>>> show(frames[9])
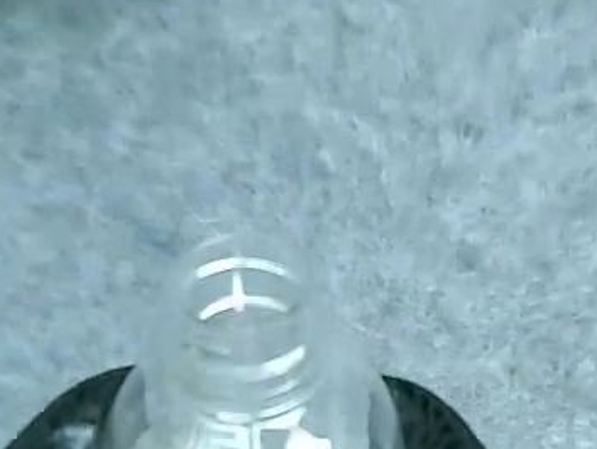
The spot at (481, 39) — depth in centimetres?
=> 18.5cm
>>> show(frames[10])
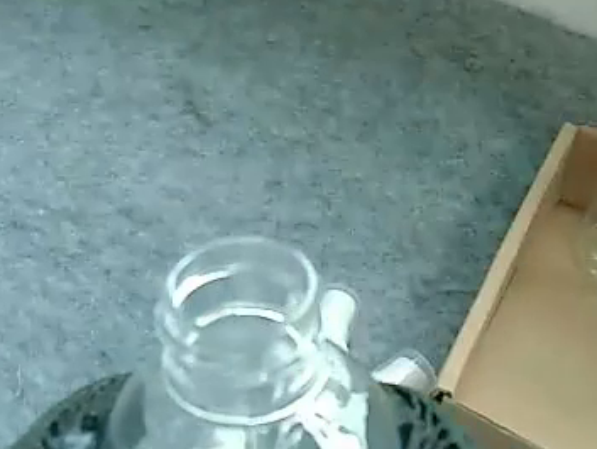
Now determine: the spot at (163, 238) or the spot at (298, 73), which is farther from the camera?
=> The spot at (298, 73)
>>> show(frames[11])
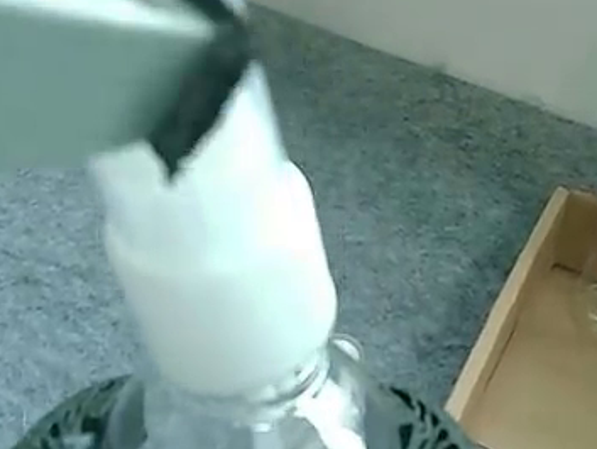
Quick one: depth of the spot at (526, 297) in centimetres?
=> 32.0cm
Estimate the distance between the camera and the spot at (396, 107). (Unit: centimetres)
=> 46.1cm
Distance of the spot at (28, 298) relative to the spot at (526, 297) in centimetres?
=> 20.9cm
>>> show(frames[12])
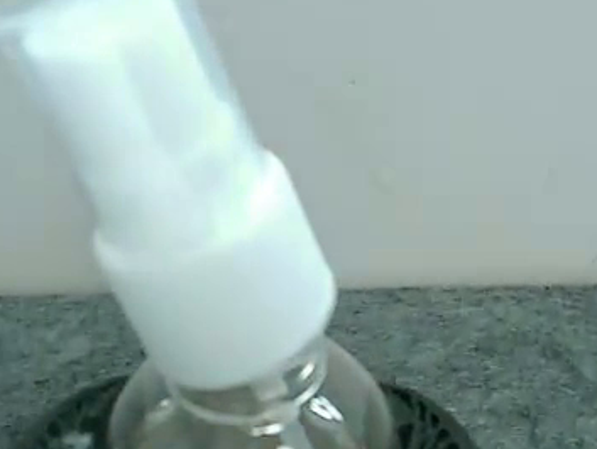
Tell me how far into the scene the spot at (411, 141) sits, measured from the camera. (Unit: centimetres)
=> 25.8cm
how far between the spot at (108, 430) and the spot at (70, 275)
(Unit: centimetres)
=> 19.7cm
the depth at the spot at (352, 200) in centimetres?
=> 27.1cm
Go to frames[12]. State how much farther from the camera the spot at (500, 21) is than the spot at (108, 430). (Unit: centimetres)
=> 13.3cm
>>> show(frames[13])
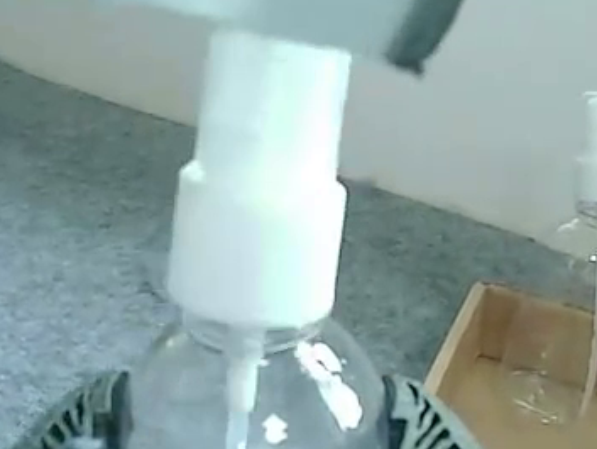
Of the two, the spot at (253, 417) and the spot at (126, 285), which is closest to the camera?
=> The spot at (253, 417)
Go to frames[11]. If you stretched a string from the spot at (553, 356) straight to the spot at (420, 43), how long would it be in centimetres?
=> 26.2cm
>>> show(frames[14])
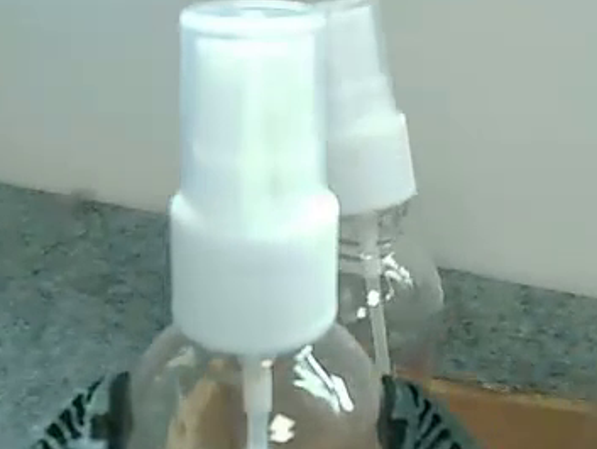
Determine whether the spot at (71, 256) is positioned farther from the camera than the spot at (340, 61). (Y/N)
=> Y
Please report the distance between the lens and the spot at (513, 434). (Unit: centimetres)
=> 21.6cm
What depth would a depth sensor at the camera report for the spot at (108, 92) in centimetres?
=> 35.9cm
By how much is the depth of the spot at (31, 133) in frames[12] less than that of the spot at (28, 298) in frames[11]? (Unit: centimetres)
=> 5.3cm
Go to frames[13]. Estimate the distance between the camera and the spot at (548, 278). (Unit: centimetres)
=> 32.6cm
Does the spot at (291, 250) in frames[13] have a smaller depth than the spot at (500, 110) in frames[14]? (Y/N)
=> Y
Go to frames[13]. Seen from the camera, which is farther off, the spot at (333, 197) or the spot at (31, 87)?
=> The spot at (31, 87)
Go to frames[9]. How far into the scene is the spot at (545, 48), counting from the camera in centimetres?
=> 18.6cm
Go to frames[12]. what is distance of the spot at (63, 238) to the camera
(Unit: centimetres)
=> 28.4cm
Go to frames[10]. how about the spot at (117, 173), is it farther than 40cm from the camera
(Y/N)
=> N
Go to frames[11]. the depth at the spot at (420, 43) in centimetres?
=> 50.6cm
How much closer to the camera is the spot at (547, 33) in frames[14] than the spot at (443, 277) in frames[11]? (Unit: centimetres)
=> 5.2cm
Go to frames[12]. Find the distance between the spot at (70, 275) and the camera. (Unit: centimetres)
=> 29.1cm
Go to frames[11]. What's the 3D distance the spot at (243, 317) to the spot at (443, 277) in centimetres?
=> 27.4cm
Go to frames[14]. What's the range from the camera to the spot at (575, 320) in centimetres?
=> 31.2cm
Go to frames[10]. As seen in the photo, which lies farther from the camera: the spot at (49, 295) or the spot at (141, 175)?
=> The spot at (141, 175)
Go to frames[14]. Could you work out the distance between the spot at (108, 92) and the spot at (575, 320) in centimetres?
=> 23.0cm
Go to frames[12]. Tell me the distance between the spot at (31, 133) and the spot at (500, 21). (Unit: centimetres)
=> 15.9cm
